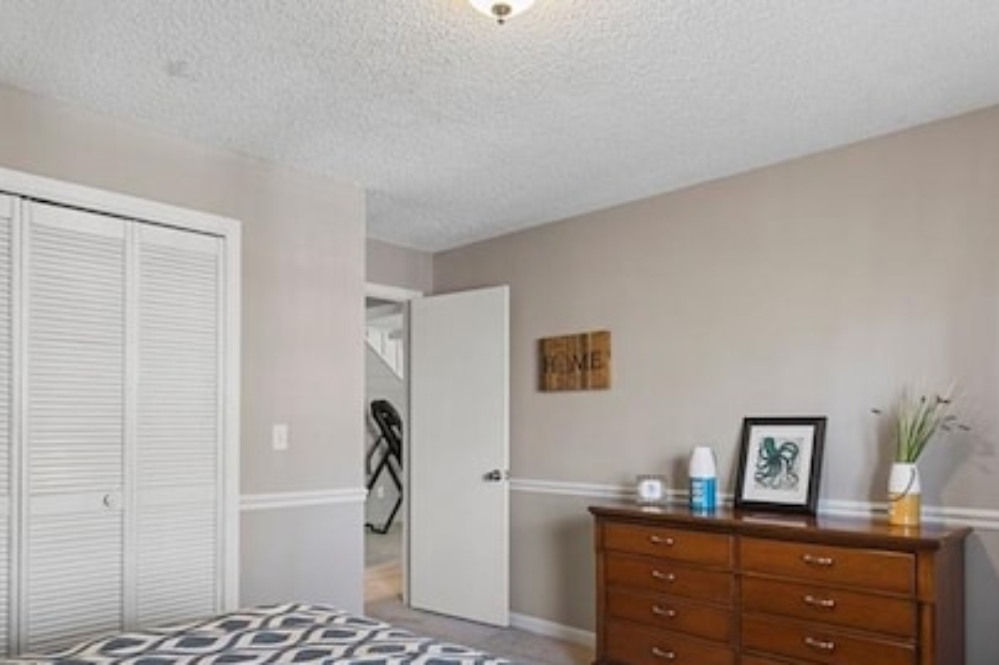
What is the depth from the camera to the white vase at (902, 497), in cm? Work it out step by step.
Edge pixels: (904, 461), (904, 526)
Physical size across the view ≈ 23.5 cm
Size in pixels = 526 − 461 = 65 px
Focal length ≈ 740 px
Distance = focal length × physical size / size in pixels = 740 × 23.5 / 65 = 267.5 cm
